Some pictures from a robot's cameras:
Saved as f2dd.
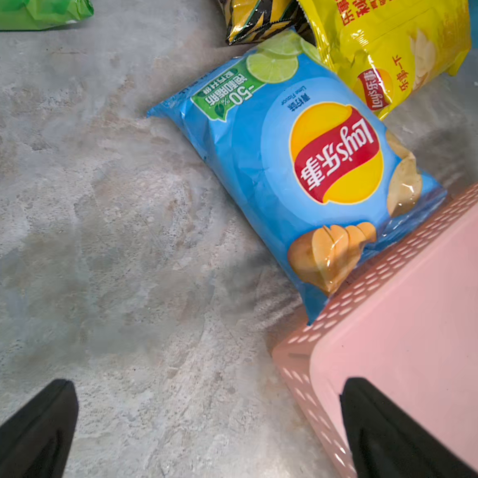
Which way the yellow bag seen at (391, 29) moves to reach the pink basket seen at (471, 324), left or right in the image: right.
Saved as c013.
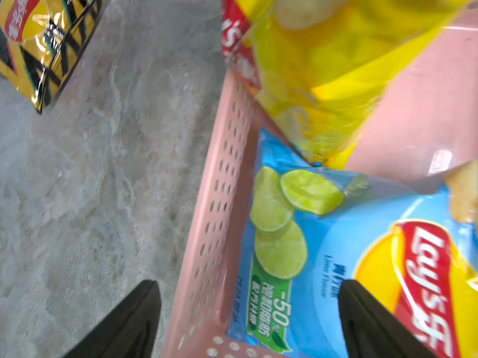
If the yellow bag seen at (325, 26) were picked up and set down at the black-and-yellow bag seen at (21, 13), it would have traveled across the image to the left.
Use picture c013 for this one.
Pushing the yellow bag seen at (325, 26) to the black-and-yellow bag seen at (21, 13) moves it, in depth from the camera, farther
